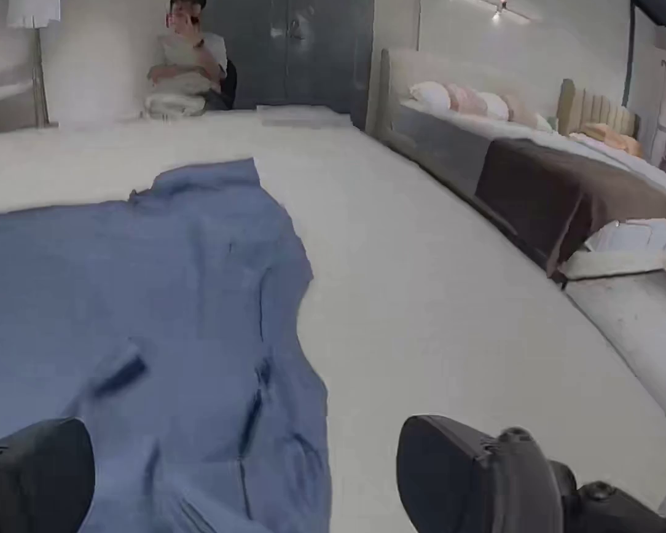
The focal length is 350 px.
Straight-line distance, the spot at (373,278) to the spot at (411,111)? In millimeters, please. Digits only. 2474
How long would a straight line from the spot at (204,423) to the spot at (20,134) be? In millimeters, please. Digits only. 1485
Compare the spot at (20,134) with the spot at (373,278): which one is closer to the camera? spot at (373,278)
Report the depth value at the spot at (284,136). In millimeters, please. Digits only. 902
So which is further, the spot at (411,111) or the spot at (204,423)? spot at (411,111)
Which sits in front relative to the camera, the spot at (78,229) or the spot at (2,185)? spot at (78,229)
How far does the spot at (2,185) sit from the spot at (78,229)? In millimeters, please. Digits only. 377
